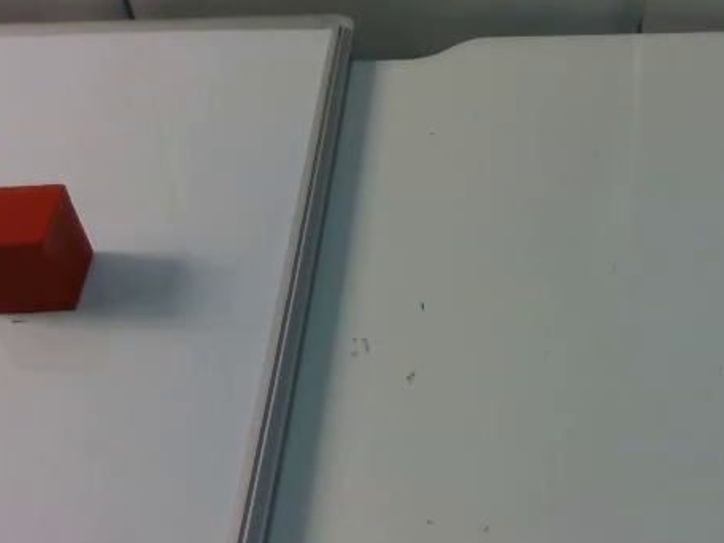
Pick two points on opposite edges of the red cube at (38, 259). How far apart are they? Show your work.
Actual size ≈ 6.8 cm
Opposite edges: (38, 186), (38, 311)
Size in the image = 311 - 186 = 125 px
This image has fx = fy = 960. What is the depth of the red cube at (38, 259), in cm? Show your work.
Depth = focal length · actual size / size in the image = 960 · 6.8 / 125 = 52.2 cm
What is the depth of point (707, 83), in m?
0.673
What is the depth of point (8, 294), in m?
0.529
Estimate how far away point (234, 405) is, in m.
0.497
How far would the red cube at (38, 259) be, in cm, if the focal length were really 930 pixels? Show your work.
Depth = focal length · actual size / size in the image = 930 · 6.8 / 125 = 50.6 cm
